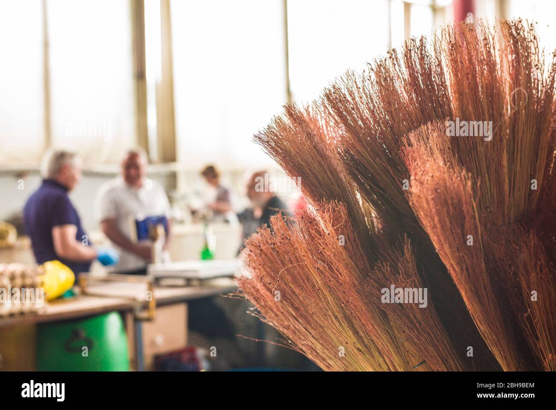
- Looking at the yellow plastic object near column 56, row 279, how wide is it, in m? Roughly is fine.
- 0.2 m
